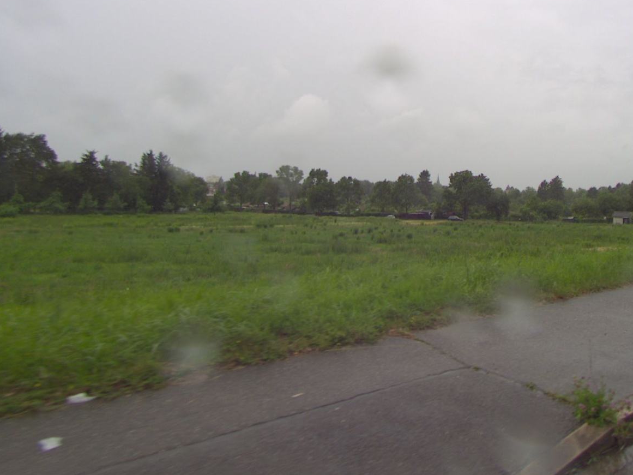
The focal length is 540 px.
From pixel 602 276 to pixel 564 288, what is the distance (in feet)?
5.06

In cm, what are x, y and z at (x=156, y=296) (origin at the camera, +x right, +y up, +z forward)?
(-582, -205, 2070)

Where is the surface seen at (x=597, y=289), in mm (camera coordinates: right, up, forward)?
(4209, -751, 7805)

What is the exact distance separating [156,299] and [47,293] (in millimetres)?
4202

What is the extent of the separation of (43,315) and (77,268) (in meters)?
13.5

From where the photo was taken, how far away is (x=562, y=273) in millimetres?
8206

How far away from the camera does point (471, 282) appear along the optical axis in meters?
6.98

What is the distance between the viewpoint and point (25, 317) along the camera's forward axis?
55.0 ft

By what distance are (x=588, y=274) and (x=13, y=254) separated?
120 ft

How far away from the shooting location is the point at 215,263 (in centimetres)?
3186

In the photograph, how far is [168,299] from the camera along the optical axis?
65.1 ft

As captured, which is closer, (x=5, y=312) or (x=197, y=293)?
(x=5, y=312)

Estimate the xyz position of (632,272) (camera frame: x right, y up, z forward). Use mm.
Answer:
(5326, -585, 8724)

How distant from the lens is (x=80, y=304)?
785 inches

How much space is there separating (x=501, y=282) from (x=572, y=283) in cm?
120

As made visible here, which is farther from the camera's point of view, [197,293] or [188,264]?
[188,264]

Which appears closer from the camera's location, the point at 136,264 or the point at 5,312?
the point at 5,312

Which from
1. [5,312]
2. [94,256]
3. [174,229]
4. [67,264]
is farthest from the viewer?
[174,229]

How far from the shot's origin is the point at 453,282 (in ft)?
23.0

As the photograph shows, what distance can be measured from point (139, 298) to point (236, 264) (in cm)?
978

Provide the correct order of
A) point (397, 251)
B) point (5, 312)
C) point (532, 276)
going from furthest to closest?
point (397, 251) → point (5, 312) → point (532, 276)

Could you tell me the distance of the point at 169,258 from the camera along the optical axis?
35242 mm

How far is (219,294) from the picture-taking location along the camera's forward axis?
2230 centimetres
